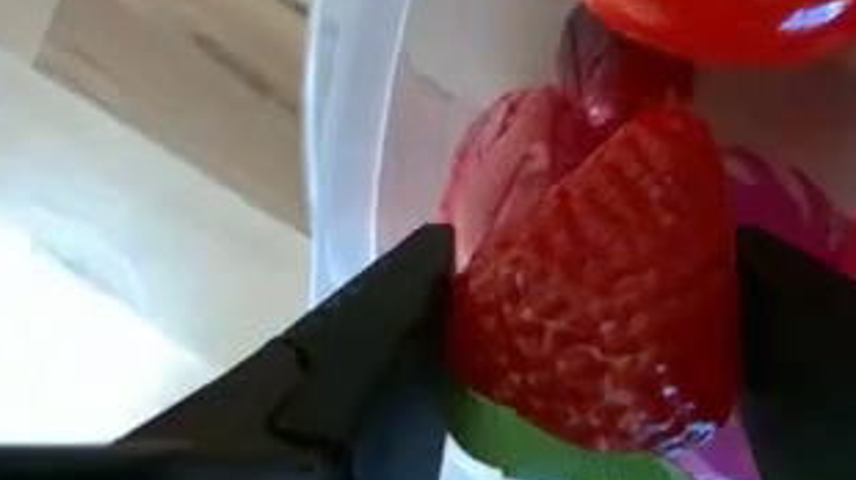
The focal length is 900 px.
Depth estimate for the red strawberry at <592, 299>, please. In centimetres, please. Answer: 8.5 cm
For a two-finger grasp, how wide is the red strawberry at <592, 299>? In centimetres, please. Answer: 2.8 cm
